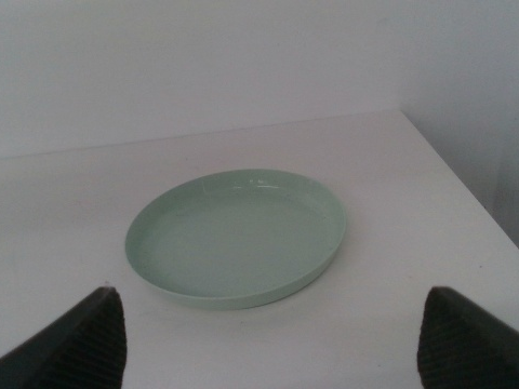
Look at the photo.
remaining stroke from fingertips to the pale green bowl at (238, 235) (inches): 11.5
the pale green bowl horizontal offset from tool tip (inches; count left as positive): 0.6
